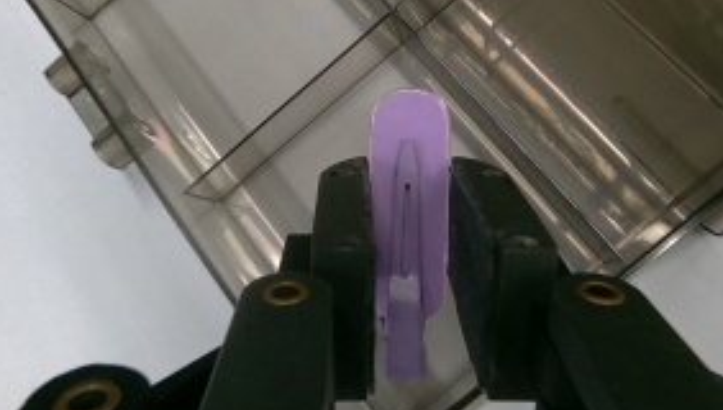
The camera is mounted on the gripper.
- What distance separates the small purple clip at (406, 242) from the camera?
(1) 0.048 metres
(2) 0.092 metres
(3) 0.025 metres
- 2
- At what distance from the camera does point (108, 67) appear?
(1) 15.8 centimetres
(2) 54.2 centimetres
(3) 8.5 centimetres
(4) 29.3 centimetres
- 1
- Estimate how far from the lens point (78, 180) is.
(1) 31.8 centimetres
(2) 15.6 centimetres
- 2
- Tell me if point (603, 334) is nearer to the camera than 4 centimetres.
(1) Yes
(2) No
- 2
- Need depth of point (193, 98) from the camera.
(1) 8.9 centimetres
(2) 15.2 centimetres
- 2
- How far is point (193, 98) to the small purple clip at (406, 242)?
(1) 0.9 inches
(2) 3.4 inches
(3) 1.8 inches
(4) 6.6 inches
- 2
